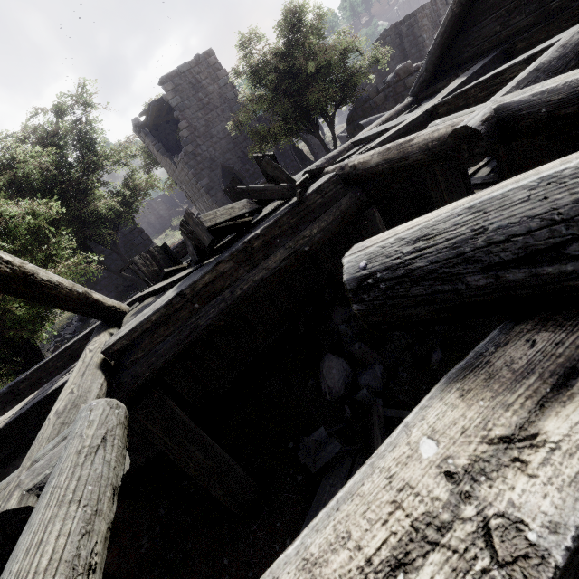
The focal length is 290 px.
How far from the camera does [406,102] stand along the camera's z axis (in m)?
7.61

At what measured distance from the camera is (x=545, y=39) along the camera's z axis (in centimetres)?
525

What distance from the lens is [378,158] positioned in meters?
4.08

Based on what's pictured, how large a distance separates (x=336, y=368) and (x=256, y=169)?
1811cm

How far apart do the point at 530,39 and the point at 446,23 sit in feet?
5.60

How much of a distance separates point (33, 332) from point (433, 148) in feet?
29.8

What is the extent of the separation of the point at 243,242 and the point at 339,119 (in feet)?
266

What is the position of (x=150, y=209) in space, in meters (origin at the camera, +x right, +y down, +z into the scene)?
(-23.56, -13.59, 49.12)

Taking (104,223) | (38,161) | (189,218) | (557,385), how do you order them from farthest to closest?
1. (104,223)
2. (38,161)
3. (189,218)
4. (557,385)

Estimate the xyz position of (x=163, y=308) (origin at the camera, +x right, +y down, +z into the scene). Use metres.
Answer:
(-1.71, 0.25, 3.93)

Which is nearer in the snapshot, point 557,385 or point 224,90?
point 557,385

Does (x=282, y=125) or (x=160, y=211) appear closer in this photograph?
(x=282, y=125)

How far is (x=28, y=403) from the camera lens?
12.1ft

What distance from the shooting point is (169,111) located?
20.6m

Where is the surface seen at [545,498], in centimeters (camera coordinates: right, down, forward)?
(52, 42, 58)

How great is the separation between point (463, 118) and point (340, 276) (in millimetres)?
5327

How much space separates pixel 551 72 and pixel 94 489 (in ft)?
17.1

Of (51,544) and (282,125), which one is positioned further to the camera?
(282,125)

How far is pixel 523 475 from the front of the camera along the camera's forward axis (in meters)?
0.63

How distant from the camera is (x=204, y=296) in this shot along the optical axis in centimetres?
414

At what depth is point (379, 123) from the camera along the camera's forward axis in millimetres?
7316

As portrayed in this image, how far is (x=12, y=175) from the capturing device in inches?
337

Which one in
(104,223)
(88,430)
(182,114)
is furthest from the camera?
(182,114)
